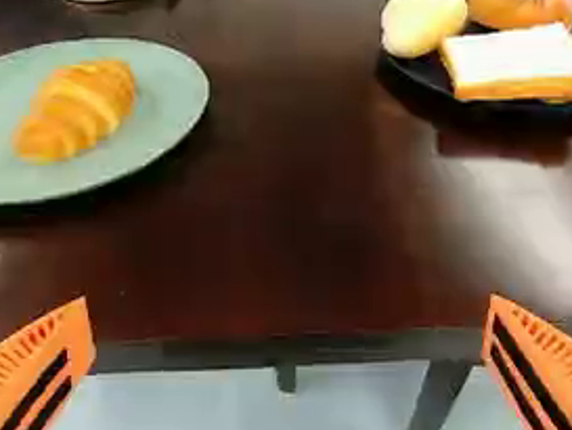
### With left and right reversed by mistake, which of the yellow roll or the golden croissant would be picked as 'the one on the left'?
The yellow roll

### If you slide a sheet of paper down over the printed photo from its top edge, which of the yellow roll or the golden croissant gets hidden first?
The yellow roll

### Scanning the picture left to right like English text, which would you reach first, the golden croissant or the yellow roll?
The golden croissant

